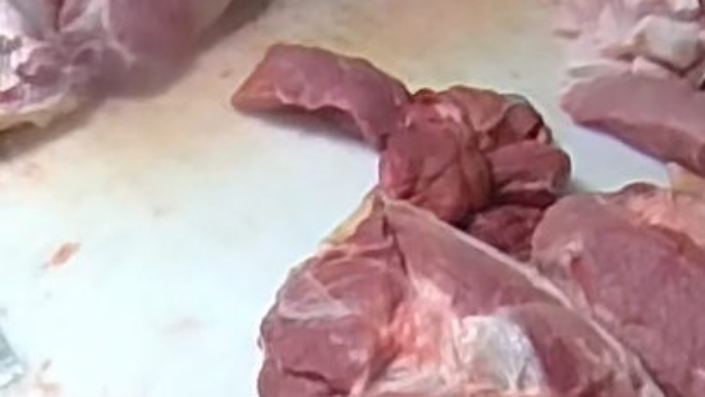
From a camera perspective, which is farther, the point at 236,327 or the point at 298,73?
the point at 298,73

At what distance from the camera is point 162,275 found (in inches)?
39.86

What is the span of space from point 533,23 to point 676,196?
367mm

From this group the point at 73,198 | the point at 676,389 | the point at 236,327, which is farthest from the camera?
the point at 73,198

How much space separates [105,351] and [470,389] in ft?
1.060

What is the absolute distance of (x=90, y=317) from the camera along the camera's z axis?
97.8 cm

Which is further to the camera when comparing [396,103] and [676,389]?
[396,103]

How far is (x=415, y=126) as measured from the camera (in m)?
1.036

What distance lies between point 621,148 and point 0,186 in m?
0.608

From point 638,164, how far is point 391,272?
14.41 inches

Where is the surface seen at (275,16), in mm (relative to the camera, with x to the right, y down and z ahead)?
(-87, -206, 1291)

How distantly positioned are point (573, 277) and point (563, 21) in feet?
1.458

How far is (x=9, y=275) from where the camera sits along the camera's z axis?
100.8 centimetres

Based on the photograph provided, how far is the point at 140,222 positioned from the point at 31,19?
0.241m

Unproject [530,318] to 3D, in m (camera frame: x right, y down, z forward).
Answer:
(0.134, 0.091, 0.867)

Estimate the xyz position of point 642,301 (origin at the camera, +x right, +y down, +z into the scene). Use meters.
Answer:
(0.224, 0.080, 0.890)

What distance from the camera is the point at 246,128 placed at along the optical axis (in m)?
1.146

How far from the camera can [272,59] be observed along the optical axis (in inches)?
45.93

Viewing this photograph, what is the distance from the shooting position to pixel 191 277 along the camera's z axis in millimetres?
1011

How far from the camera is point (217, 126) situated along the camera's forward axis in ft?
3.764

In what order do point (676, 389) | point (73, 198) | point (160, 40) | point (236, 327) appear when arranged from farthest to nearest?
point (160, 40) → point (73, 198) → point (236, 327) → point (676, 389)

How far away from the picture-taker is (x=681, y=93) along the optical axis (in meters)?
1.184

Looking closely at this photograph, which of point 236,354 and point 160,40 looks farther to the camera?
point 160,40
